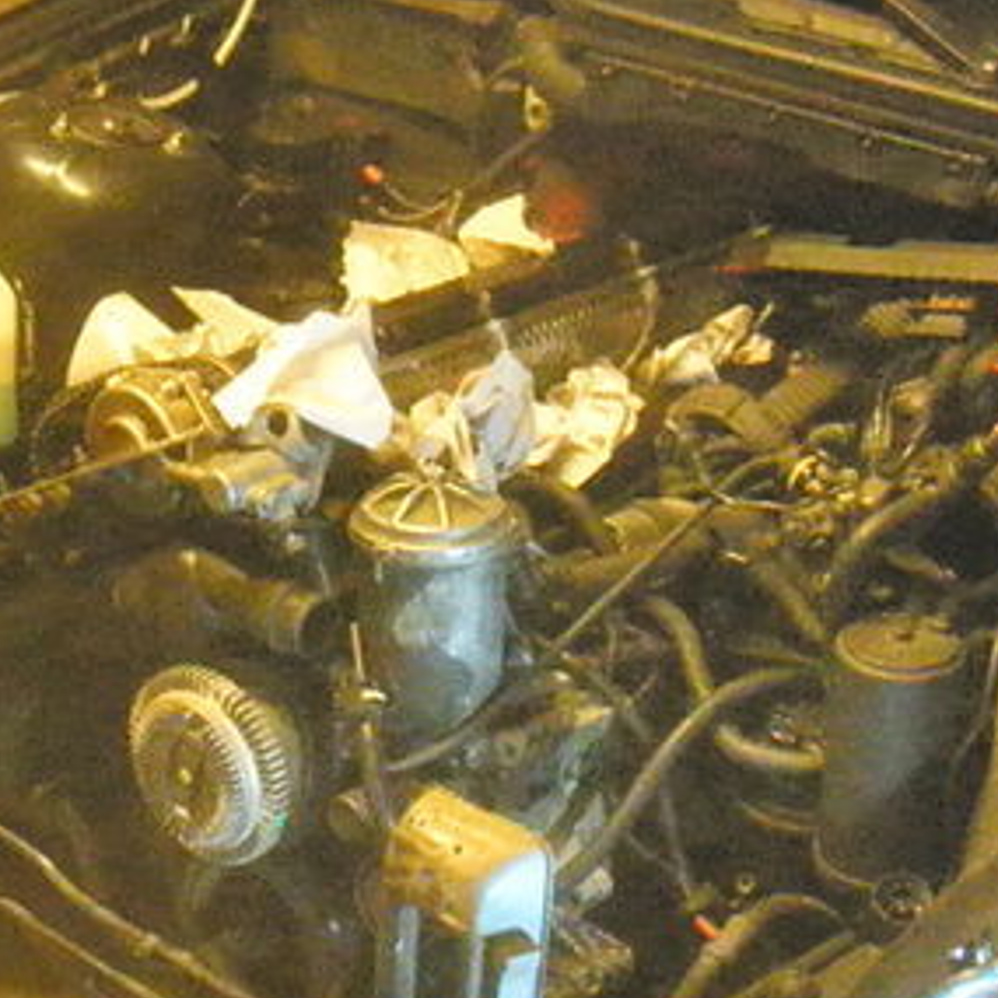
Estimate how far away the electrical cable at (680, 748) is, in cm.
192.0
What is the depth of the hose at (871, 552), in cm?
205.0
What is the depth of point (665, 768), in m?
1.870
